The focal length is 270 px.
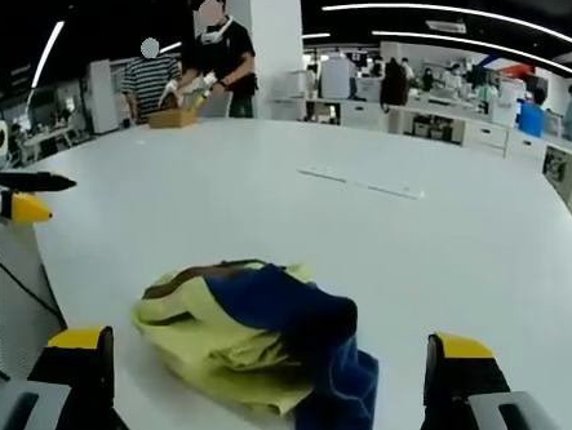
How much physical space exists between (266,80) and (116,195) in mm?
2696

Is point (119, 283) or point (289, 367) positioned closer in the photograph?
point (289, 367)

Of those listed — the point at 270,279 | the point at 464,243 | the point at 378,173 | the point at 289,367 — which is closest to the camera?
the point at 270,279

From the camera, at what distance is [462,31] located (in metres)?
3.820

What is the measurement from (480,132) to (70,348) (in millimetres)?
2460

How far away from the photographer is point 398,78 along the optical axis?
2.068 m

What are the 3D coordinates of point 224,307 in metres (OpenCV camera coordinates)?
(-0.041, 0.064, 0.176)

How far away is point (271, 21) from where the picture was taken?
2.685 m

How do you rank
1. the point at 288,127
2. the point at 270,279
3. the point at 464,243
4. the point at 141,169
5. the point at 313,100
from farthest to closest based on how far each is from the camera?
1. the point at 313,100
2. the point at 288,127
3. the point at 141,169
4. the point at 464,243
5. the point at 270,279

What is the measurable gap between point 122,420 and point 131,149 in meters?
1.091

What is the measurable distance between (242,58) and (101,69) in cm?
484.7

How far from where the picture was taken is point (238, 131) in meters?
1.119

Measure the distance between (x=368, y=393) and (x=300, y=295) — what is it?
0.107 metres

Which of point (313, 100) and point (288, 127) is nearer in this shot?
point (288, 127)

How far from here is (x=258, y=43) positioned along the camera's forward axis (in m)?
2.619

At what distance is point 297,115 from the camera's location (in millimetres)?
2997

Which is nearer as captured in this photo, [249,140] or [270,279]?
[270,279]

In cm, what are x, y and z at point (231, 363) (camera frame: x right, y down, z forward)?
(-4.3, 12.4, 20.0)

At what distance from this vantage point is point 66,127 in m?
3.802

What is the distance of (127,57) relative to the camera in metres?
4.458

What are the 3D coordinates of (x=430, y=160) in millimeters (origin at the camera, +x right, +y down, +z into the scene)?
(426, -154, 713)

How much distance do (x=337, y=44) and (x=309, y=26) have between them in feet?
2.555

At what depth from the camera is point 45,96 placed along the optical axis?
354.2cm
